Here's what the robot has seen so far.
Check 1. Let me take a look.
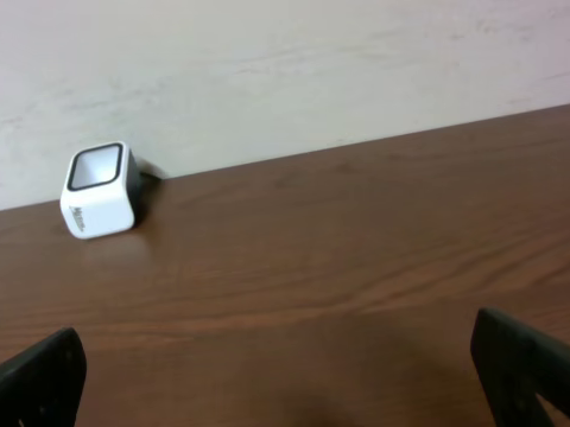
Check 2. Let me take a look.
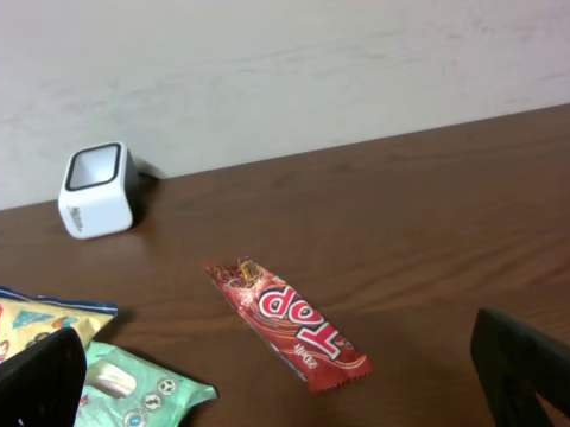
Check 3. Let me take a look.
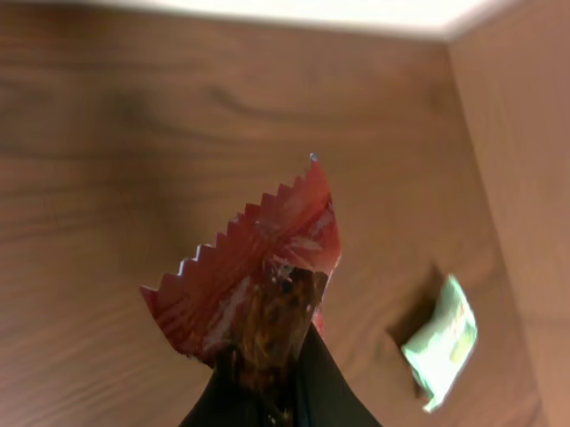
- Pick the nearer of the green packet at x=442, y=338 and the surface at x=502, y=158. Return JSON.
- {"value": "green packet at x=442, y=338"}
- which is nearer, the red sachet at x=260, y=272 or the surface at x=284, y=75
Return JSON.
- {"value": "red sachet at x=260, y=272"}
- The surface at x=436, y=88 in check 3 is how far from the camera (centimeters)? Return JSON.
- {"value_cm": 53.1}
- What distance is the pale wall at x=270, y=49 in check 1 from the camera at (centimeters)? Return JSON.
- {"value_cm": 50.9}
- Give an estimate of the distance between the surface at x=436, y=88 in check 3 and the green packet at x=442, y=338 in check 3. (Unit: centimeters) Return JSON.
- {"value_cm": 32.6}
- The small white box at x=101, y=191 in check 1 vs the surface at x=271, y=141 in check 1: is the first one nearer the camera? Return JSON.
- {"value": true}
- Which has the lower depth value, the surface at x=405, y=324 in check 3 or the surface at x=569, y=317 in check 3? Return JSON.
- {"value": "surface at x=405, y=324 in check 3"}
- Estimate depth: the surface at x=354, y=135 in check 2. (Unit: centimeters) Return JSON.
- {"value_cm": 59.4}
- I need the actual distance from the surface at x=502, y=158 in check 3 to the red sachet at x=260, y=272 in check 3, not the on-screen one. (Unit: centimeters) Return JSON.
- {"value_cm": 54.8}
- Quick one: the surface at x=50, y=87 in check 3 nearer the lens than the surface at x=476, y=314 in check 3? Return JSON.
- {"value": true}
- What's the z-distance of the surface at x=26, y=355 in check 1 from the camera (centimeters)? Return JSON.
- {"value_cm": 7.6}
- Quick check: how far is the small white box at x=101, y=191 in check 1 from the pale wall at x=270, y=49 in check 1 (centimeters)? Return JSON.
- {"value_cm": 28.4}
